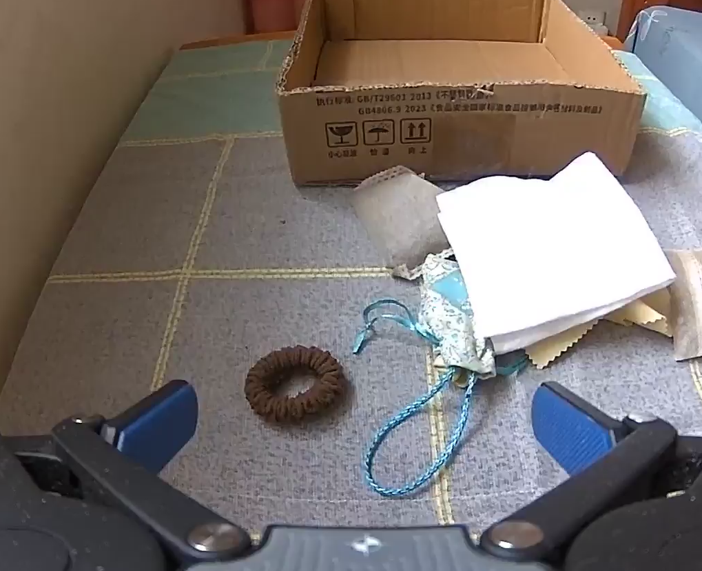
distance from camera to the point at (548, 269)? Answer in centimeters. Around 24.8 cm
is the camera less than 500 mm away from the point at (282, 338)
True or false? True
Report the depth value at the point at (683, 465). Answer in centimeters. Around 7.9 cm
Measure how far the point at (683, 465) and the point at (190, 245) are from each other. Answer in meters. Around 0.304 m
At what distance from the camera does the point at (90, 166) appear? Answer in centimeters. Around 39.4 cm
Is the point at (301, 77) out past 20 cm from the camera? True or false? True
